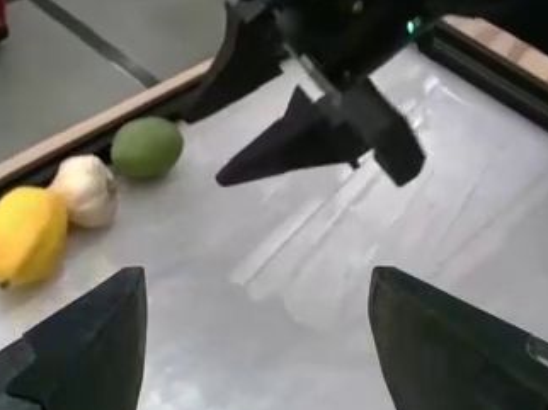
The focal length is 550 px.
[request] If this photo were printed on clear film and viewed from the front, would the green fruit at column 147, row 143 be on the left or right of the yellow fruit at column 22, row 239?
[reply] Right
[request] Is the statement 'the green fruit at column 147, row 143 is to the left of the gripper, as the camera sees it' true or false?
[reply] True
